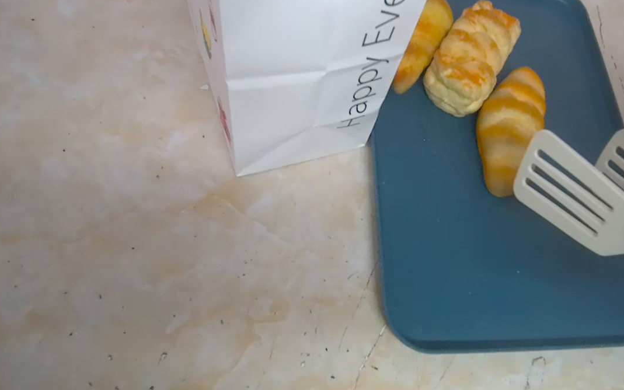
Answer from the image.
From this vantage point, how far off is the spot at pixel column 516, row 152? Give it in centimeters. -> 31.0 centimeters
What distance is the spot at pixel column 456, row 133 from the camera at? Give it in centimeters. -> 35.2 centimeters
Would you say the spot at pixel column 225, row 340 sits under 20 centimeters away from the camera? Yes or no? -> no
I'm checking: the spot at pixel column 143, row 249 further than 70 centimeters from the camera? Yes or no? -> no
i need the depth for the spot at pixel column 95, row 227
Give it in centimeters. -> 29.8 centimeters
